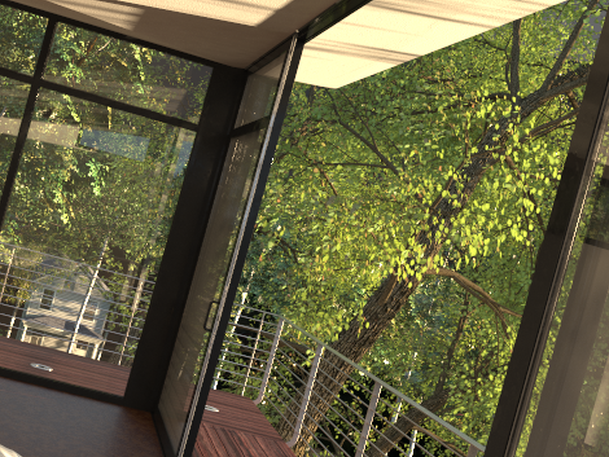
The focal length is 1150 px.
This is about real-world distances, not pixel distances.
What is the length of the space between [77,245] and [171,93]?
1.24 metres

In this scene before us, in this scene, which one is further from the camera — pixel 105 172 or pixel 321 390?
pixel 321 390

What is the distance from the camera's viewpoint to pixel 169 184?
795cm

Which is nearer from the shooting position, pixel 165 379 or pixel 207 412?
pixel 165 379

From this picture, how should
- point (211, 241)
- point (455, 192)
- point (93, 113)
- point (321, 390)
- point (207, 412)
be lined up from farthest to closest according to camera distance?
point (455, 192), point (321, 390), point (207, 412), point (93, 113), point (211, 241)

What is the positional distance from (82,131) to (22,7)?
3.02ft

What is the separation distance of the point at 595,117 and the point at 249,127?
488cm

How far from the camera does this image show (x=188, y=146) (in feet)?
26.1

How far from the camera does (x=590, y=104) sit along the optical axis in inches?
84.9

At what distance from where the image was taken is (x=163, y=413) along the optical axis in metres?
7.28

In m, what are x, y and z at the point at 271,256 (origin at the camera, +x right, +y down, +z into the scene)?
(-1.57, 1.34, 53.68)

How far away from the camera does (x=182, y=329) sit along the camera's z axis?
754 cm

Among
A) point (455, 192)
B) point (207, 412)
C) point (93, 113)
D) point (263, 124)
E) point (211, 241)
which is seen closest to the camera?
point (263, 124)

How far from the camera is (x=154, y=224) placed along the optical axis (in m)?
7.94

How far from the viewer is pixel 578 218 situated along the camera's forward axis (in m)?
2.08

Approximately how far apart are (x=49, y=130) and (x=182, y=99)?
93 cm

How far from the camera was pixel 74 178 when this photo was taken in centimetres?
782

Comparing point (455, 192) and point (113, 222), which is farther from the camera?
point (455, 192)

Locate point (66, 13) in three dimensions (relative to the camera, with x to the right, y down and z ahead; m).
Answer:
(-1.47, -1.33, 7.06)

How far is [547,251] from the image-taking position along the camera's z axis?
7.08ft

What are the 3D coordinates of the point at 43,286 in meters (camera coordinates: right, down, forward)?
(-1.80, 0.40, 7.81)

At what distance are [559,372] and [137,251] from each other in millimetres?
6148

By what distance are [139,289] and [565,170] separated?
6.01m
